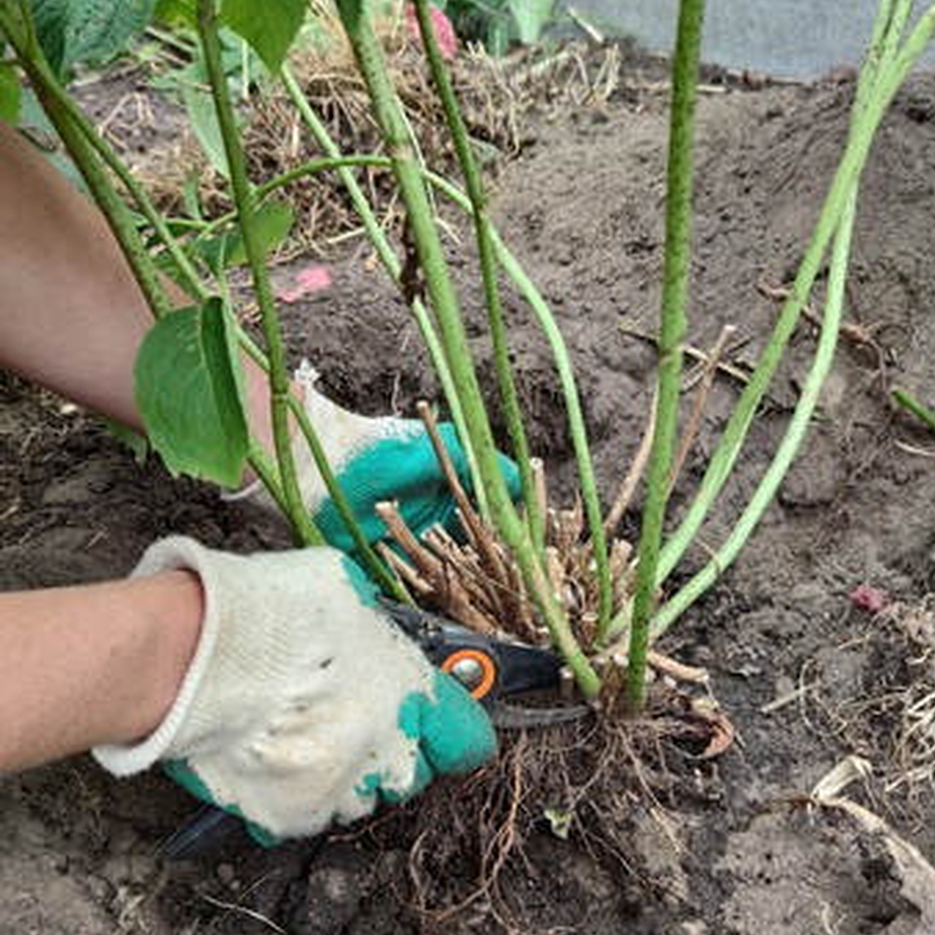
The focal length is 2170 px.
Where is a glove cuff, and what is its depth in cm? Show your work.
Position in the image: (197, 666)
Edge pixels: (142, 770), (197, 544)
Apparent size = √((197 − 142)² + (770 − 544)²) = 233 px
Real size ≈ 9.6 cm
Depth = focal length × real size / apparent size = 2170 × 9.6 / 233 = 89.4 cm
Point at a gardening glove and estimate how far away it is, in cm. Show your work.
Position in the image: (302, 696)
Edge pixels: (136, 575), (473, 768)
Apparent size = √((473 − 136)² + (768 − 575)²) = 388 px
Real size ≈ 16.4 cm
Depth = focal length × real size / apparent size = 2170 × 16.4 / 388 = 91.7 cm
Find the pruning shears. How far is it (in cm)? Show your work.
Position in the image: (456, 660)
Edge pixels: (164, 848), (544, 649)
Apparent size = √((544 − 164)² + (848 − 649)²) = 429 px
Real size ≈ 19.4 cm
Depth = focal length × real size / apparent size = 2170 × 19.4 / 429 = 98.1 cm
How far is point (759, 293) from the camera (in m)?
1.219
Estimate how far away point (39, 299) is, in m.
1.018
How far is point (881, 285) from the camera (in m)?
1.192
